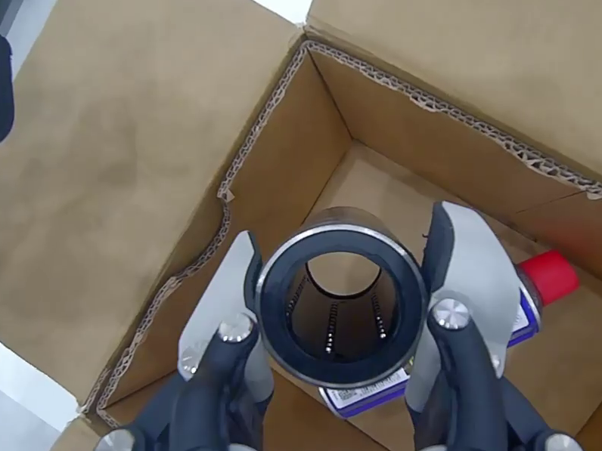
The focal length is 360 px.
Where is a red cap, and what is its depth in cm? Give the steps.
Location: (550, 274)
Opposite edges: (537, 255), (564, 295)
Size in pixels = √((564 - 537)² + (295 - 255)²) = 48 px
Physical size ≈ 3.3 cm
Distance from the camera = focal length · physical size / size in pixels = 360 · 3.3 / 48 = 24.8 cm
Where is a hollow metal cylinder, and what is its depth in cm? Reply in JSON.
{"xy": [352, 319], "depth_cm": 12.8}
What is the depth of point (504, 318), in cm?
8.6
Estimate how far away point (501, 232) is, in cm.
29.3
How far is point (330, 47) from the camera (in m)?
0.170
